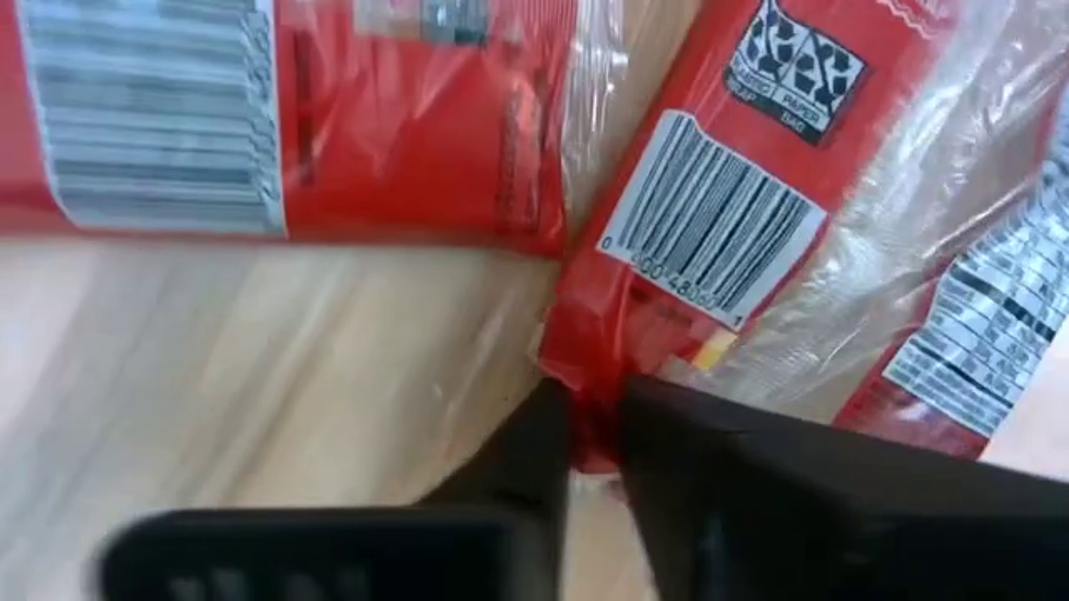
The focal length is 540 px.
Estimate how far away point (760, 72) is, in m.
0.090
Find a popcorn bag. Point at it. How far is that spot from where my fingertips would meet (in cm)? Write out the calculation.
Where the fingertips would meet: pixel (589, 400), depth ~ 11.0 cm
Popcorn bag: pixel (799, 77), depth ~ 9.1 cm
Ahead = object depth - fingertip depth = 9.1 - 11.0 = -1.9 cm
Right of the fingertips ~ 3.4 cm
Down from the fingertips ~ -5.8 cm
Total distance = sqrt(ahead**2 + right**2 + down**2) = sqrt((-1.9)**2 + 3.4**2 + (-5.8)**2) = 7.0 cm
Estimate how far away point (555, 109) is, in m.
0.089
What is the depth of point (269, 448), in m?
0.089
